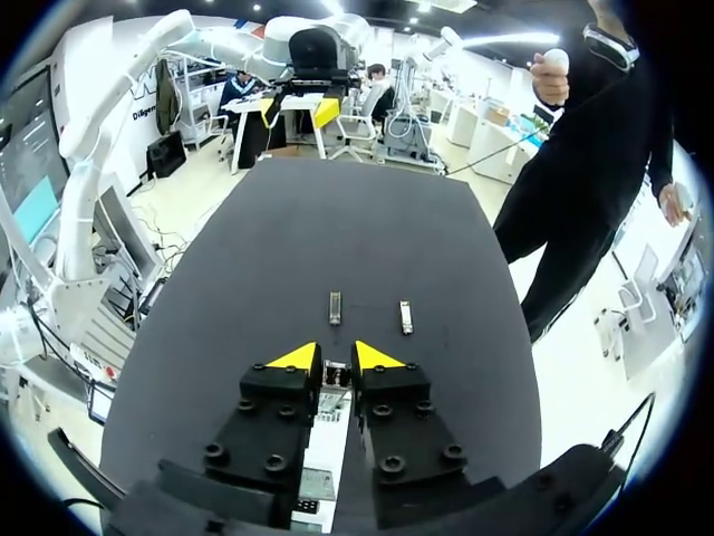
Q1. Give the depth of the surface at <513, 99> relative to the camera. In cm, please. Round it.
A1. About 372 cm.

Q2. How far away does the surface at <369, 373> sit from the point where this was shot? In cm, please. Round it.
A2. About 9 cm.

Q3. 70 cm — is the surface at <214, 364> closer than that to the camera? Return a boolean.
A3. True

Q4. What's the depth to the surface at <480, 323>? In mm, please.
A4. About 330 mm.

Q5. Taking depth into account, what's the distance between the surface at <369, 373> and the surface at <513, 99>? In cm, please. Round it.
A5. About 698 cm.

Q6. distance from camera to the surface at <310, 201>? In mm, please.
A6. About 529 mm.

